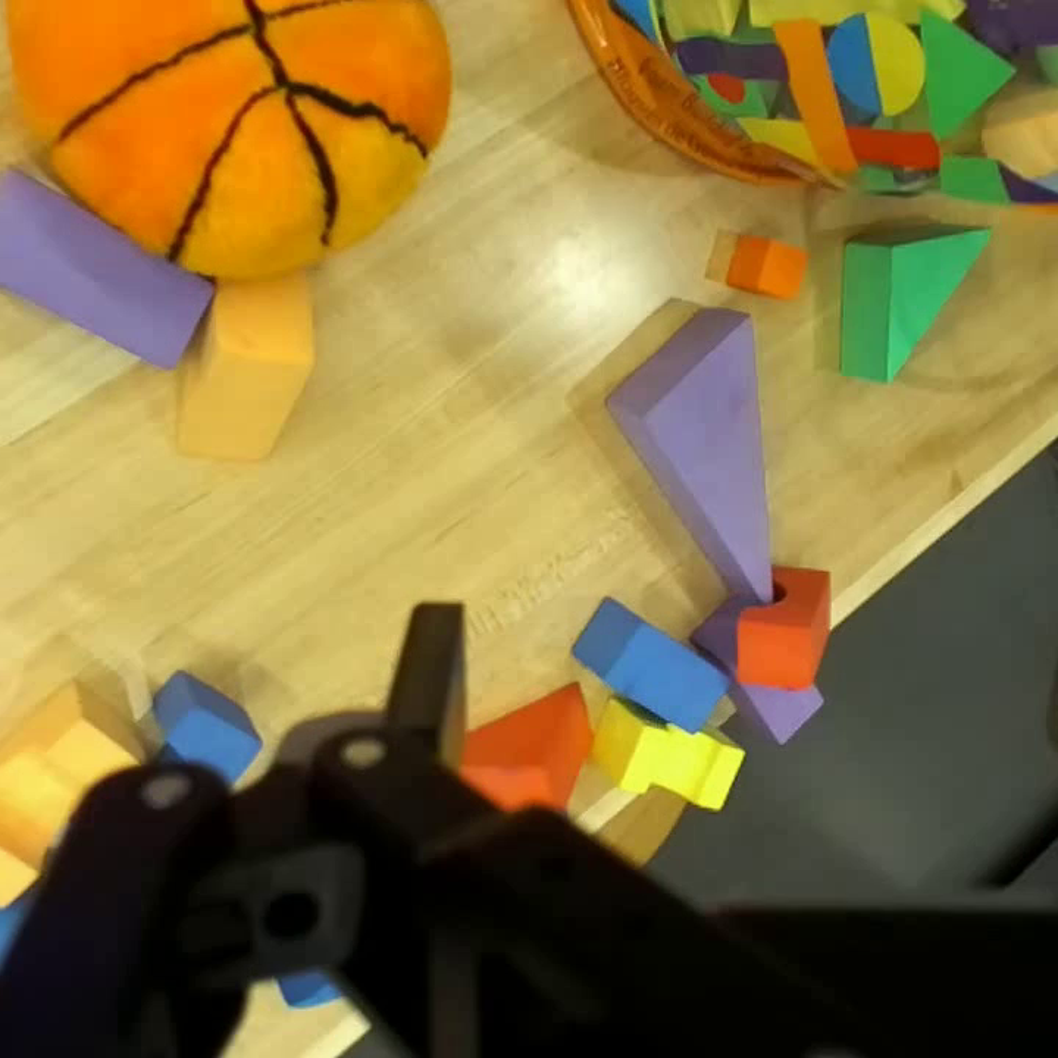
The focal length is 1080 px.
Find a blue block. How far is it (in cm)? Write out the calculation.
Location: (653, 670)
Edges: (584, 627), (713, 709)
Size in pixels = √((713 − 584)² + (709 − 627)²) = 153 px
True size ≈ 7.9 cm
Distance = focal length × true size ÷ size in pixels = 1080 × 7.9 ÷ 153 = 55.8 cm
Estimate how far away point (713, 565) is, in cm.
59.3
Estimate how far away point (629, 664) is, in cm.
53.7
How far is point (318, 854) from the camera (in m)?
0.11
